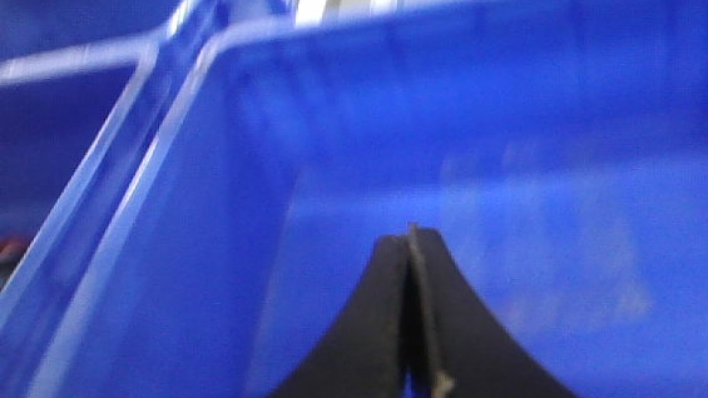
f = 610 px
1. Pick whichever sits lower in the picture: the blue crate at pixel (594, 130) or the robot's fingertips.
the robot's fingertips
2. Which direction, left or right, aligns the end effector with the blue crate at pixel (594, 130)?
right
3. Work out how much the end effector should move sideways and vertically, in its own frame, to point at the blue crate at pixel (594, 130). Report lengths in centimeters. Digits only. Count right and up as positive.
16.2, -12.3
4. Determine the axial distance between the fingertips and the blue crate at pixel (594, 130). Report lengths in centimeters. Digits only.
37.2
